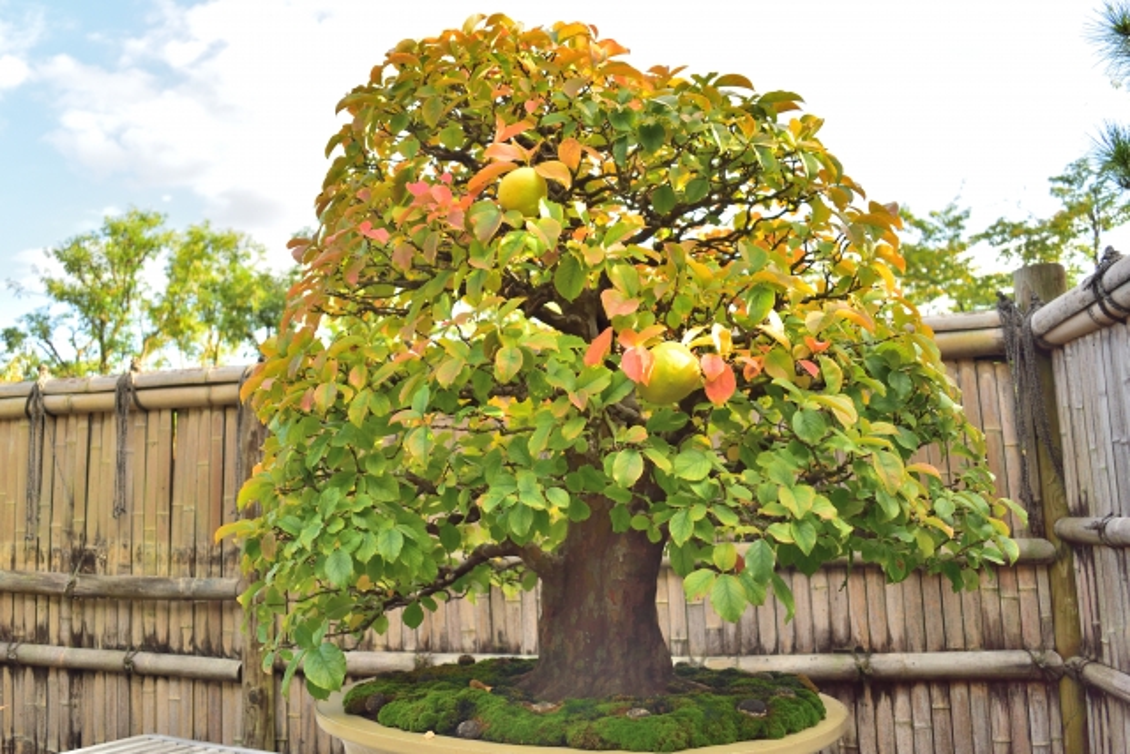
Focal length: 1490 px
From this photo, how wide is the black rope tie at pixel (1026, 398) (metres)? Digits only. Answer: 0.06
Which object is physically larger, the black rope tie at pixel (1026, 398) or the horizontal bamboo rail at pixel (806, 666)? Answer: horizontal bamboo rail
